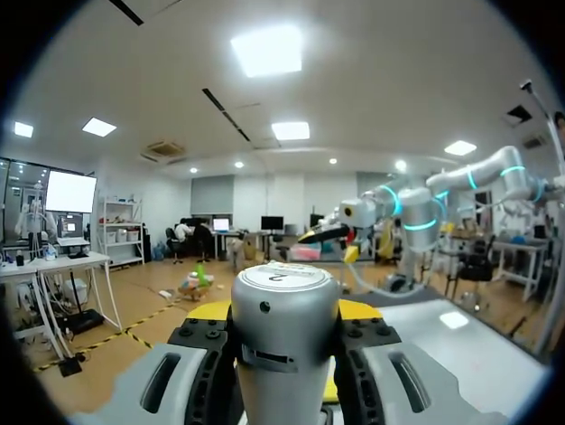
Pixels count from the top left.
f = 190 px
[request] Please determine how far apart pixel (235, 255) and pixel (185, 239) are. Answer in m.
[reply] 2.132m
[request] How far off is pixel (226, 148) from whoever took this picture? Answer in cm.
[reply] 386.1cm
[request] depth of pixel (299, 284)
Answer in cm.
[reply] 8.0cm
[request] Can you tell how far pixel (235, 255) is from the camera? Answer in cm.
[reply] 365.3cm
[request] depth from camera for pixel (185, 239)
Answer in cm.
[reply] 483.1cm
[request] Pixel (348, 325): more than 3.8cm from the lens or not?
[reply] Yes
